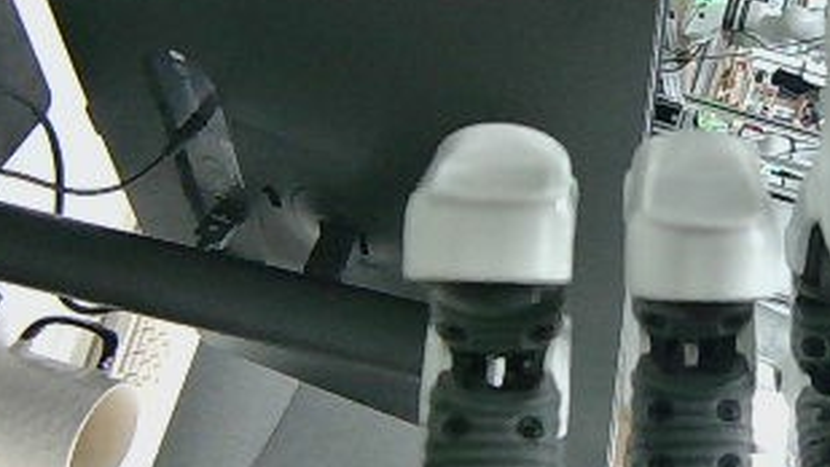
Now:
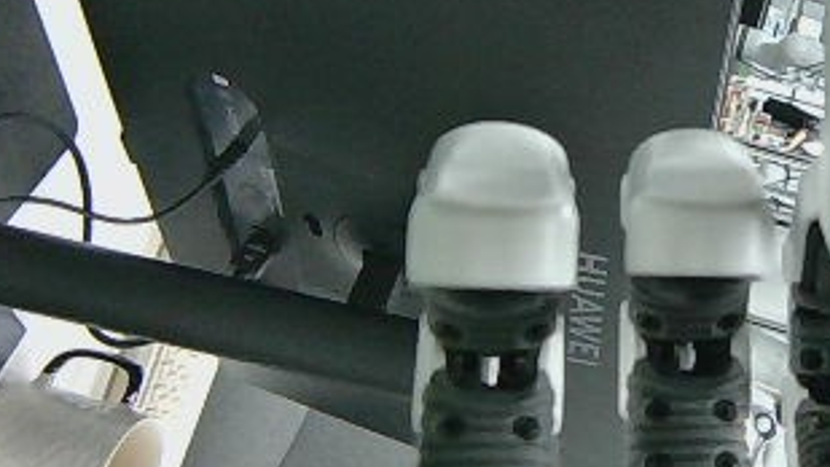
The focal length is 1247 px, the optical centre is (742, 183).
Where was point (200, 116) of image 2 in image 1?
[159, 91]
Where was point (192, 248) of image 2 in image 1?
[157, 218]
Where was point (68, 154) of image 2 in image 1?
[40, 128]
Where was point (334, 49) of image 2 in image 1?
[282, 26]
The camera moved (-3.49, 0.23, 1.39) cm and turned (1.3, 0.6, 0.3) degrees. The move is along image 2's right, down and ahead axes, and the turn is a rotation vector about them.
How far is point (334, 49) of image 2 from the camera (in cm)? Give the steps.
Match in image 1: (282, 26)
Lens distortion: small
Corrected for the turn = (282, 26) rotated by (-1.3, -0.6, -0.3) degrees = (268, 57)
Shift in x = 268 - 334 = -66 px
Pixels from centre = 268 - 742 = -474 px
Depth = (focal length × move right - pixels from centre × move ahead) / shift = (1247 × (-3.49) - (-474) × 1.39) / (-66) = (-4352.03 - (-658.86)) / (-66) = -3693.17 / (-66) = 56.0 cm
